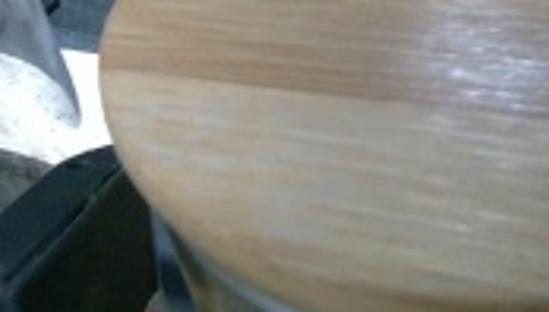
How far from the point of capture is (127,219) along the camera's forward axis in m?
0.089

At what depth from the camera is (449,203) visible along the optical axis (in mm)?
51

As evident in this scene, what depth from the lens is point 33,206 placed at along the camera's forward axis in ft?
0.268

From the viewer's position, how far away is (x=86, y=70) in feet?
1.163

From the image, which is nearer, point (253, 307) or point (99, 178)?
point (253, 307)

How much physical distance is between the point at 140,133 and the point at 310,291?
21 millimetres

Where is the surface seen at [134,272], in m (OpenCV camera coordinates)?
(-0.018, 0.015, 0.092)

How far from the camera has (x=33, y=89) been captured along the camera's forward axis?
12.1 centimetres

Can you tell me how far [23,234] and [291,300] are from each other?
38mm

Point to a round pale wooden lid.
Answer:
(490, 86)

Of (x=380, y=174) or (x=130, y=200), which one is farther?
(x=130, y=200)

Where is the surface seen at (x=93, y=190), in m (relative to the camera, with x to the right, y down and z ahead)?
(-0.021, 0.004, 0.083)

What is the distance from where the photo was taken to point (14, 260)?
0.071 metres

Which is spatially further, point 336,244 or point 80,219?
point 80,219

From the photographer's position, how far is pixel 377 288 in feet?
0.155

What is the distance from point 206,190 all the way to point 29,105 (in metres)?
0.076

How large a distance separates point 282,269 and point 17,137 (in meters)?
0.083

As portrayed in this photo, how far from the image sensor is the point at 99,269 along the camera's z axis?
83mm
